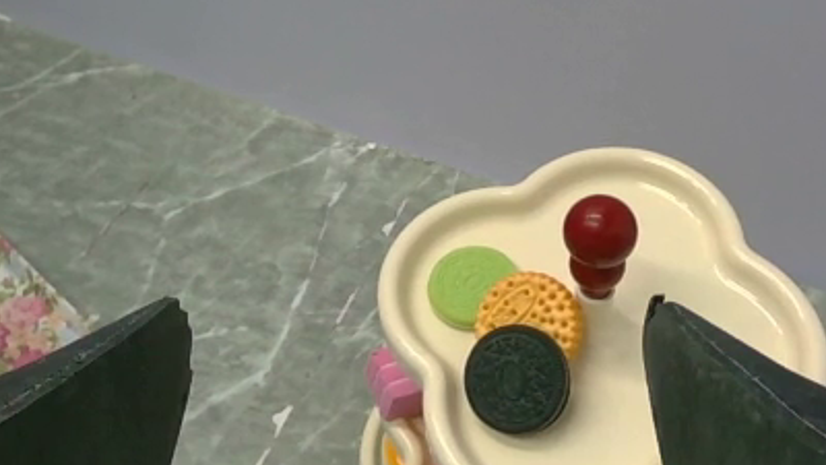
Q1. Tell me: left or right, which way does the orange biscuit at (x=537, y=300) have to move in this photo to be in line with the gripper?
A1. left

Q2. Are my jaws positioned on the right of the green biscuit at (x=463, y=273)?
A2. no

Q3. Is the gripper's fingertip position short of the green biscuit at (x=463, y=273) after moving 0.4 meters forward?
A3. no

